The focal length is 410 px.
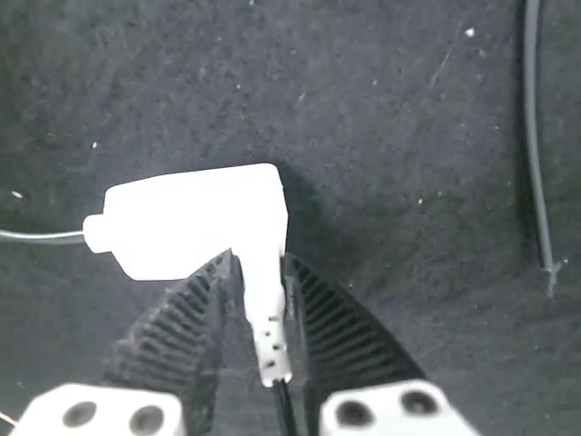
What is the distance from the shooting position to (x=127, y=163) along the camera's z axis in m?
0.127

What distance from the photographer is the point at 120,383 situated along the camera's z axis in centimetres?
8.2

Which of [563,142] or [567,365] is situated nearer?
[563,142]

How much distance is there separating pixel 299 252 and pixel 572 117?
87 millimetres

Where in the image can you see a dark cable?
(536,135)

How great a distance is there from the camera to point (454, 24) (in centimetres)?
9.9

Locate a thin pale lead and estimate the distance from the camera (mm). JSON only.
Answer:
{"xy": [41, 235], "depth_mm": 145}

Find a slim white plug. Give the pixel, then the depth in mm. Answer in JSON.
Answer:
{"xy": [270, 318], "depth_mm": 119}

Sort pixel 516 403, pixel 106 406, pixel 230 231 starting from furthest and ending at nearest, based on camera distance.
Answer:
pixel 516 403 → pixel 230 231 → pixel 106 406

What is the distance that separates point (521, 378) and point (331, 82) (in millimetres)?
144

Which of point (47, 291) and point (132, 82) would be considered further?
point (47, 291)

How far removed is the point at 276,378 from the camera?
117 mm

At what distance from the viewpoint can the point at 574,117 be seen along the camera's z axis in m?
0.109

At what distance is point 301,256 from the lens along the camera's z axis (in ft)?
0.464

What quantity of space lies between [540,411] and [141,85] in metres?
0.205

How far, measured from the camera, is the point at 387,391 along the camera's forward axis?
0.256 feet

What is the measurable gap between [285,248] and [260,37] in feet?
0.218

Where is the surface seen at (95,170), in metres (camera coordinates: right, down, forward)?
(-0.059, -0.013, 0.129)

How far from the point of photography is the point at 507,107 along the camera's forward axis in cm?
10.9

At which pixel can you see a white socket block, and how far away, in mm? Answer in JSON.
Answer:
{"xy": [190, 223], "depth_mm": 124}

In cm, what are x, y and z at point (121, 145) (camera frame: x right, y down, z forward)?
(-4.9, -2.0, 12.3)
